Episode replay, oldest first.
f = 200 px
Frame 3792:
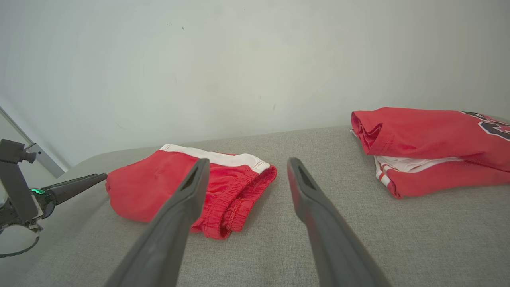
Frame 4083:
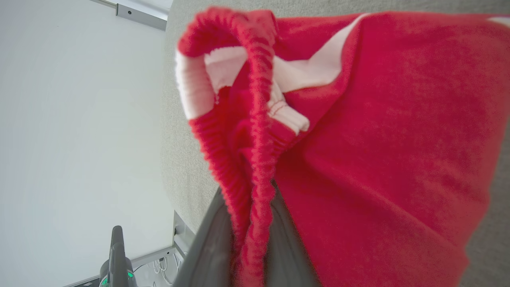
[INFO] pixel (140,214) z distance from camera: 80 cm
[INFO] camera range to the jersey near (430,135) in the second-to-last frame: 24 cm
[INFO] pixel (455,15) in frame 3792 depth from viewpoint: 35 cm
